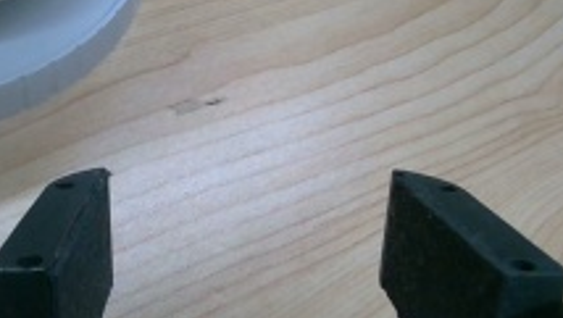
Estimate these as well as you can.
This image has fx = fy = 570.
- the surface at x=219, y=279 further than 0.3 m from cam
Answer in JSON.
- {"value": false}
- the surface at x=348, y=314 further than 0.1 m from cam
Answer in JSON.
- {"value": true}
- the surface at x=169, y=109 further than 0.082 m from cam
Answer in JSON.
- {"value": true}
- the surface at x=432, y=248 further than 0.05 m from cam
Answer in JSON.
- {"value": true}
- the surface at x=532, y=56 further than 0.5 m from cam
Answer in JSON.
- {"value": false}
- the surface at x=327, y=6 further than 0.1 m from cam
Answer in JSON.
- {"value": true}
